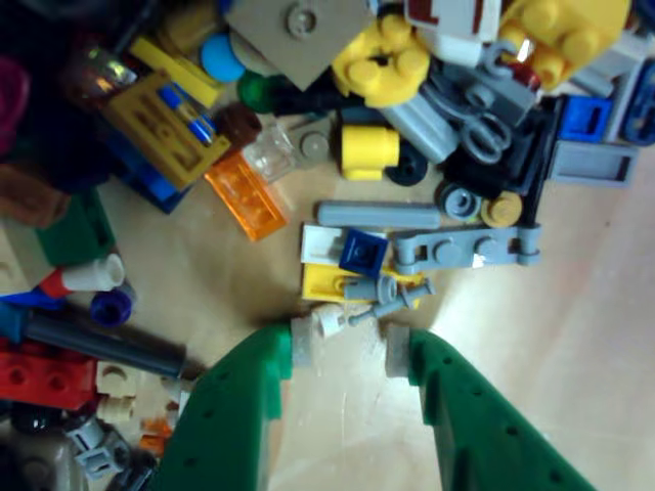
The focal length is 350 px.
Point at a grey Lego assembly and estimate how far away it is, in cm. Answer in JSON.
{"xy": [481, 246], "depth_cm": 8.3}
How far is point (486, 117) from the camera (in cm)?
7.2
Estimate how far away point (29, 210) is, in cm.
7.1
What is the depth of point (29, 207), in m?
0.071
